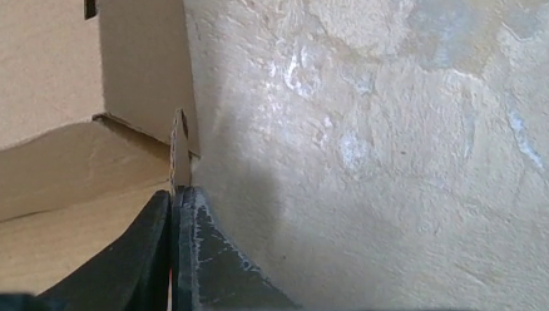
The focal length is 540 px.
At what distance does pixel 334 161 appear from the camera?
6.49 inches

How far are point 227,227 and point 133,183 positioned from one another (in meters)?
0.034

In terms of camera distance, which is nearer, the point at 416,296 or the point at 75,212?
the point at 416,296

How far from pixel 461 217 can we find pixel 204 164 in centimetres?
7.9

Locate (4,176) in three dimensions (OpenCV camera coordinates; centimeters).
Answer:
(-8.3, 0.7, 15.7)

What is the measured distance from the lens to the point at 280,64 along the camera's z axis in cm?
17.9

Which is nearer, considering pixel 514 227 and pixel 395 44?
pixel 514 227

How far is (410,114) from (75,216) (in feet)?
0.377

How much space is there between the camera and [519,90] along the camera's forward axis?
0.501 ft

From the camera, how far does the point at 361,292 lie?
153 millimetres

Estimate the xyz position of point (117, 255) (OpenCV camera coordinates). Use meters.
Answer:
(-0.028, 0.018, 0.095)

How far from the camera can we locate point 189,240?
0.345 ft

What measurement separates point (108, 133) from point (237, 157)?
48mm

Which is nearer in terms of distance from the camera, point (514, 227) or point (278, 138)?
point (514, 227)

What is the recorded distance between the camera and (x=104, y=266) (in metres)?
0.089

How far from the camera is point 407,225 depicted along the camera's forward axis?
0.154 meters

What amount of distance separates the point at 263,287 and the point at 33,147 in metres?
0.091

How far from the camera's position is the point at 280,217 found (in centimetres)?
16.6

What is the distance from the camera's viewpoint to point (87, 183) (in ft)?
0.554

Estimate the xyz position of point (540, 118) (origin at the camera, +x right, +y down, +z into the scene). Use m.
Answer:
(0.069, -0.010, 0.149)

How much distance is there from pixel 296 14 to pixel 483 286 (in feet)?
0.325
